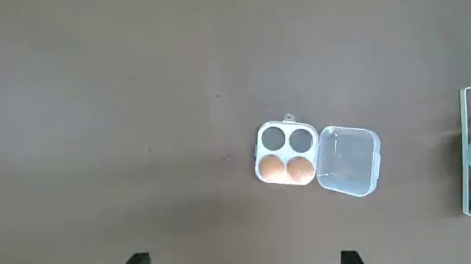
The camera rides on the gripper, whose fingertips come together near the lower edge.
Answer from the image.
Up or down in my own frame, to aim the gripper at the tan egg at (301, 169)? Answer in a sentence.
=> Move the gripper down.
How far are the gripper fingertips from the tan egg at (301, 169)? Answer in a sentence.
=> It measures 0.376 meters.
